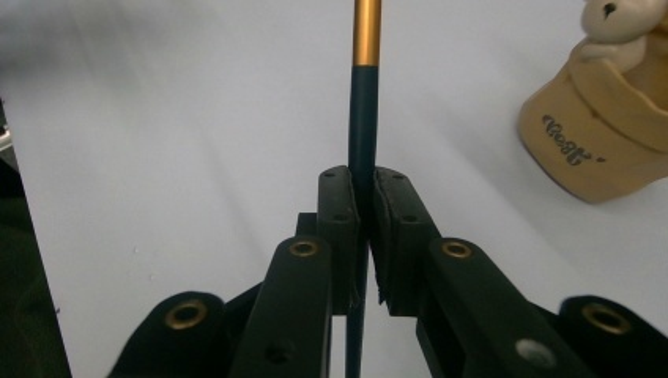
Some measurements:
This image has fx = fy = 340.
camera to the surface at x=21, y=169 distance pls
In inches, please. about 9.7 inches
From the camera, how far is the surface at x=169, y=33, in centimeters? about 30.1 centimeters
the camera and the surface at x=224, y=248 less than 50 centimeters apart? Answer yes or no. yes
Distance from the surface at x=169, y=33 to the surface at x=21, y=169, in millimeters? about 157 millimeters
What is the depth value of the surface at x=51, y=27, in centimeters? about 31.5 centimeters
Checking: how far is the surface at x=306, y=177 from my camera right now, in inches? about 9.0 inches
